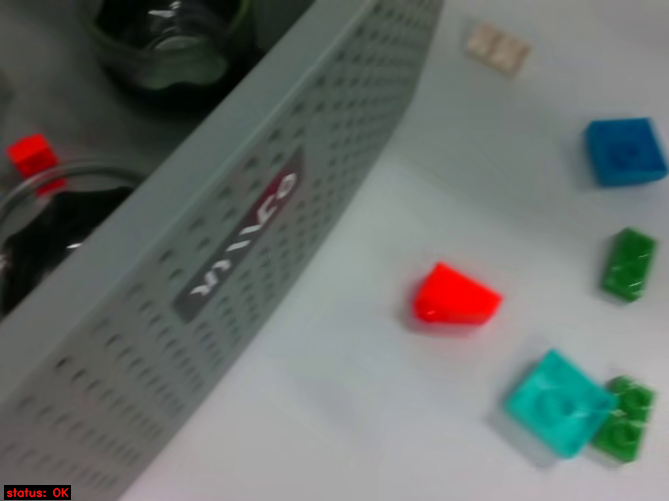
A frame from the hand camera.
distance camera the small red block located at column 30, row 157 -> 28.1cm.
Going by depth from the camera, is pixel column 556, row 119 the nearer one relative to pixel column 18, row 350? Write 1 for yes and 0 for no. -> 0
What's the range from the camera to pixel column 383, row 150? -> 31.4cm.
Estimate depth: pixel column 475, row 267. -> 29.2cm.
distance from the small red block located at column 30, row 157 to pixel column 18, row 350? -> 20.2cm.
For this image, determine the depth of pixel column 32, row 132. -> 30.5cm.
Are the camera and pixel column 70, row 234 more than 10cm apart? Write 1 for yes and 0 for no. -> 1
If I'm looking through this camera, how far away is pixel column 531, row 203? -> 30.8cm.
